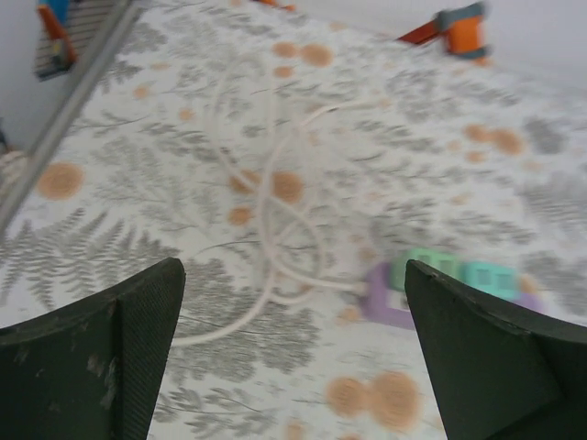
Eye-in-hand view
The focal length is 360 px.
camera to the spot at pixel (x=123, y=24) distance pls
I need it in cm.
45.6 centimetres
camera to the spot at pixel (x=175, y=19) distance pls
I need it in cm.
45.6 centimetres
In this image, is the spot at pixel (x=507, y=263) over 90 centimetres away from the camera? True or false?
False
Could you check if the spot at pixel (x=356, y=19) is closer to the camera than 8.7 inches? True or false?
False
